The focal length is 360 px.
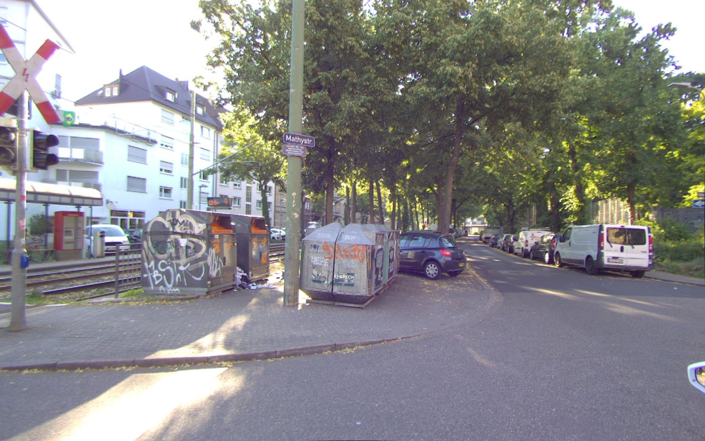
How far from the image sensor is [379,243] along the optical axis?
813 cm

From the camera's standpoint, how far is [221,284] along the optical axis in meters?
8.28

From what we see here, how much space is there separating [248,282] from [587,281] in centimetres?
1011

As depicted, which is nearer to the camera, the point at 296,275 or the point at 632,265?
the point at 296,275

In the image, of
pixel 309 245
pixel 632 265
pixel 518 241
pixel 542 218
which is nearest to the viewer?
pixel 309 245

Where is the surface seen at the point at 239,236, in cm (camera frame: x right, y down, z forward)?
(-305, 35, 953)

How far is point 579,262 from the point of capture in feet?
49.2

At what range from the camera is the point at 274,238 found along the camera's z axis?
34167 millimetres

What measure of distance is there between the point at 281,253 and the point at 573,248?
13649 millimetres

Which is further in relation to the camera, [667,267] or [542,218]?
[542,218]

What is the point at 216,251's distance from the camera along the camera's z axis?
26.8ft

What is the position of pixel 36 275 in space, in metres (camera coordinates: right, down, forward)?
(-9.90, 1.56, 11.22)

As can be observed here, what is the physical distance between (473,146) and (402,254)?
11.0 m

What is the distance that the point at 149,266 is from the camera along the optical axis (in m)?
7.88

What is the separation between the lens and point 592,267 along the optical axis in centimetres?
1414

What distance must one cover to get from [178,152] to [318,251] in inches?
1664

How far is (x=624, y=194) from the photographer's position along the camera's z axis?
67.9ft

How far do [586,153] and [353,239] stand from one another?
22.7 m

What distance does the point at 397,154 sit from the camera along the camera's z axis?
23332 mm

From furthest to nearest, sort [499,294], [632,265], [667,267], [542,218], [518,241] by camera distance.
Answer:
1. [542,218]
2. [518,241]
3. [667,267]
4. [632,265]
5. [499,294]

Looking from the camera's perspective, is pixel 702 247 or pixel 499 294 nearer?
pixel 499 294

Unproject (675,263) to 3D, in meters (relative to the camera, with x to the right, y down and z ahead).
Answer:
(13.02, 1.58, 14.68)

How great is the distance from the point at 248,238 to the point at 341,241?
12.0 ft
